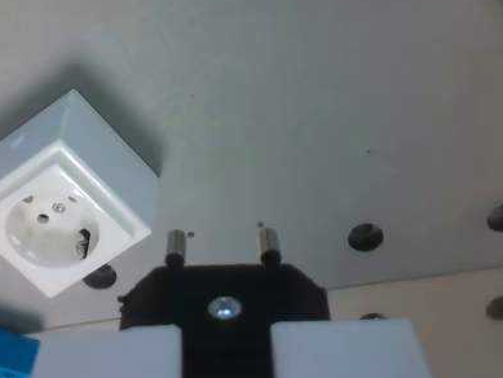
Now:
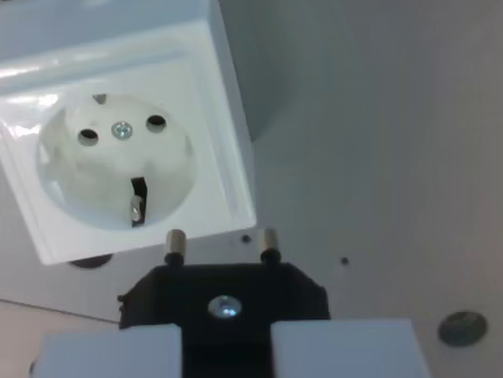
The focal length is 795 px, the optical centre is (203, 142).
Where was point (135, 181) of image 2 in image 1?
[82, 232]
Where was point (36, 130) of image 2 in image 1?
[2, 229]
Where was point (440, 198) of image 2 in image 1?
[292, 166]
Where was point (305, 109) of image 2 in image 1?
[177, 147]
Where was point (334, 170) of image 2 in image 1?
[216, 174]
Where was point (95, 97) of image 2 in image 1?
[24, 200]
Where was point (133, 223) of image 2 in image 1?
[82, 258]
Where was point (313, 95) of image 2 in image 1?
[176, 137]
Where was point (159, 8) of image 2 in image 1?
[42, 137]
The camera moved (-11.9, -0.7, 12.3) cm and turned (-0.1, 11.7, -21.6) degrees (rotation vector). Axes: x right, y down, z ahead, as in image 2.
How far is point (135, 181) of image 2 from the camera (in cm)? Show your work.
Match in image 1: (82, 232)
Lens distortion: small
Corrected for the turn = (82, 232) rotated by (0.1, -11.7, 21.6) degrees = (-115, 150)
Parallax in x = -115 − 135 = -250 px
Pixels from centre = -115 − 203 = -318 px
Depth = (focal length × move right − pixels from centre × move ahead) / parallax = (795 × (-11.9) − (-318) × 12.3) / (-250) = (-9460.5 − (-3911.4)) / (-250) = -5549.1 / (-250) = 22.2 cm
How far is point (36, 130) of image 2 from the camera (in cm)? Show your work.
Match in image 1: (2, 229)
Lens distortion: small
Corrected for the turn = (2, 229) rotated by (0.1, -11.7, 21.6) degrees = (-199, 116)
Parallax in x = -199 − 36 = -235 px
Pixels from centre = -199 − 203 = -402 px
Depth = (focal length × move right − pixels from centre × move ahead) / parallax = (795 × (-11.9) − (-402) × 12.3) / (-235) = (-9460.5 − (-4944.6)) / (-235) = -4515.9 / (-235) = 19.2 cm
